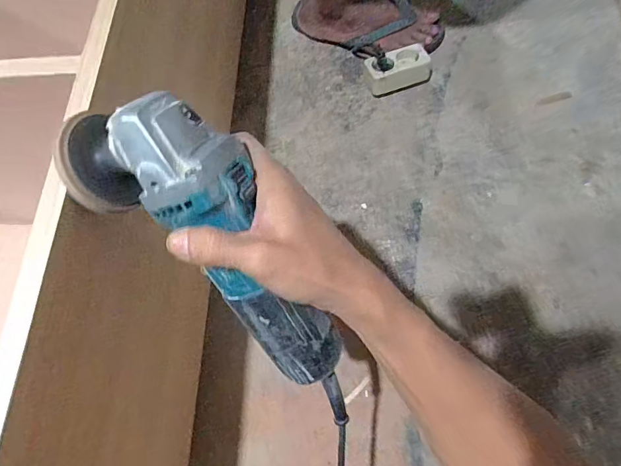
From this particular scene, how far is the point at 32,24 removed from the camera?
670 millimetres

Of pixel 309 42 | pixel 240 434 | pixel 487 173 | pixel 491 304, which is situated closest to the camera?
pixel 240 434

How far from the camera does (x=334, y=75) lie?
797 millimetres

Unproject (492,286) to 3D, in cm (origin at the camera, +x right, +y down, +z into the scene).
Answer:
(27.3, 8.1, 66.3)

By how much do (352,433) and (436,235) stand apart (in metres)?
0.321

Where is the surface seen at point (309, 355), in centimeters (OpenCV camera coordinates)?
(-0.2, 9.3, 32.2)

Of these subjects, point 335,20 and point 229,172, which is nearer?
point 229,172

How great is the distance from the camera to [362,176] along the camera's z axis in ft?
2.366

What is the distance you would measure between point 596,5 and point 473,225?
0.537 m

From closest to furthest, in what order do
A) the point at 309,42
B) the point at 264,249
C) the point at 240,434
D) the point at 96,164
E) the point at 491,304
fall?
the point at 264,249, the point at 96,164, the point at 240,434, the point at 491,304, the point at 309,42

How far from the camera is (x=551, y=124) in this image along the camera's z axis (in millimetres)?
710

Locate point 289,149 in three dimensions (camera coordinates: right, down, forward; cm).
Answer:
(-3.7, -14.5, 73.8)

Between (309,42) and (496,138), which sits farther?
(309,42)

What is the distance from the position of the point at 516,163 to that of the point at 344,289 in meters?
0.558

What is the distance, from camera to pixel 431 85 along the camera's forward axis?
0.775 meters

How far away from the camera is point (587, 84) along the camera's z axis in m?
0.790

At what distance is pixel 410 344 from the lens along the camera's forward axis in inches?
11.09

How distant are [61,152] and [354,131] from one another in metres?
0.550

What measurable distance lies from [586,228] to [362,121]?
1.258 feet

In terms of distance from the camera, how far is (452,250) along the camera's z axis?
2.225ft

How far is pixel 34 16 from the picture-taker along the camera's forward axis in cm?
66.8

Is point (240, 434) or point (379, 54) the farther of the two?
point (379, 54)

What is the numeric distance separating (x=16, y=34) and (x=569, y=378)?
101.1 centimetres
